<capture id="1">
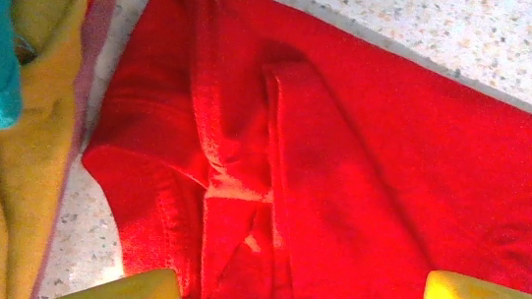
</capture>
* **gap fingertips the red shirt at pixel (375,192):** 10.1cm
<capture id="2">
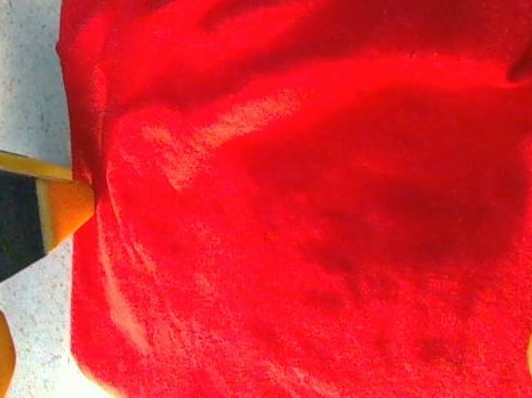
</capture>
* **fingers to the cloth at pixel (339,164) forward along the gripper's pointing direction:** 8.2cm
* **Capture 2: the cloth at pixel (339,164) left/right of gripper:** right
